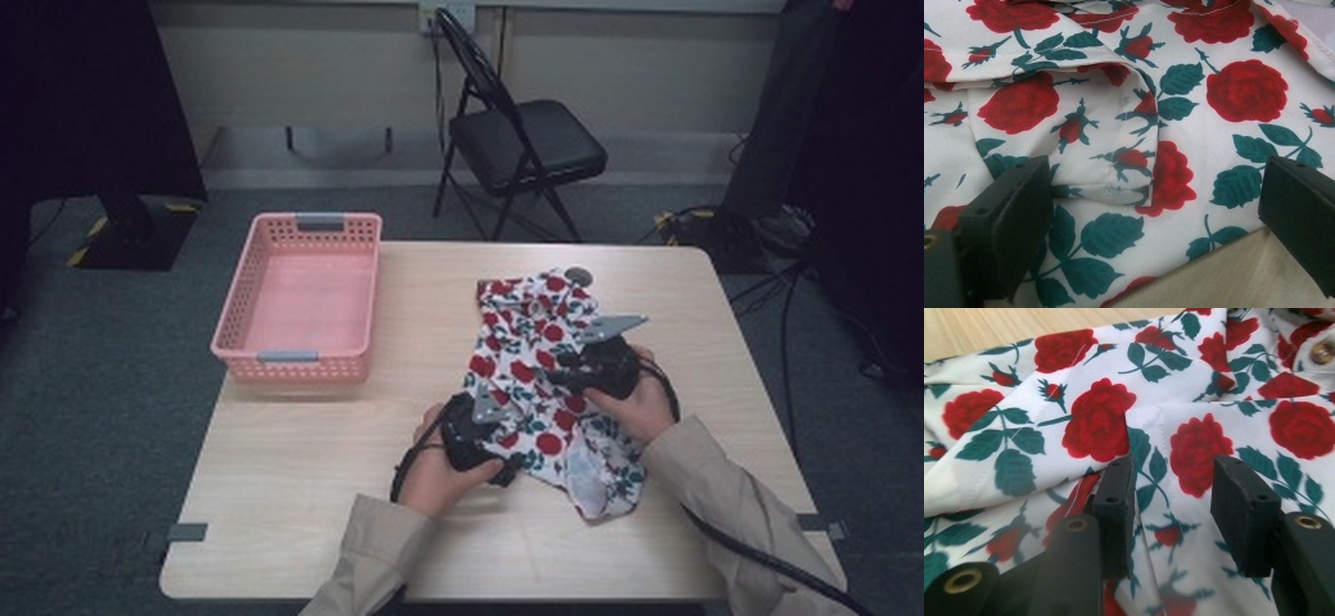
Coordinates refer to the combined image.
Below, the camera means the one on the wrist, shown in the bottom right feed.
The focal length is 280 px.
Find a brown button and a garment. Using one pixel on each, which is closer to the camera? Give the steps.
Brown button: at (1321, 350), depth: about 15.3 cm
Garment: at (1160, 437), depth: about 12.3 cm
Depths: 12.3 < 15.3
Answer: garment
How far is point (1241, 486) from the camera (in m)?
0.075
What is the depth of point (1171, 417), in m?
0.126
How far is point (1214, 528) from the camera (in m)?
0.115
